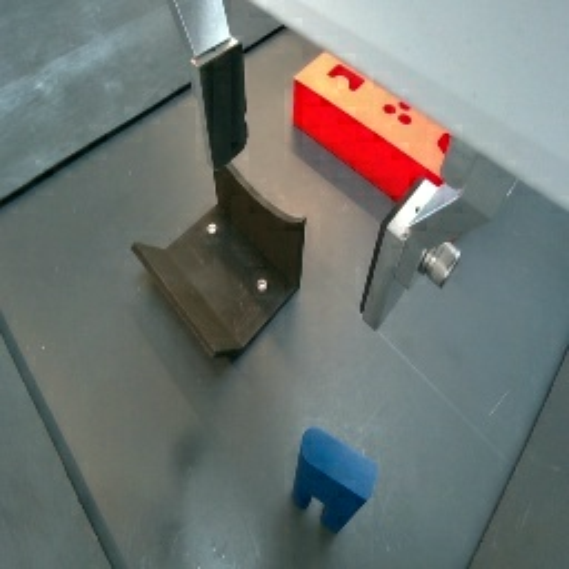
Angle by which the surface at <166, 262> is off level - 49 degrees
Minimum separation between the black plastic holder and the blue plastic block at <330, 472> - 4 inches
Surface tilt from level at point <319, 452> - 1 degree
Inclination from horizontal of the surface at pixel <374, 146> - 90 degrees
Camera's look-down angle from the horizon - 55 degrees
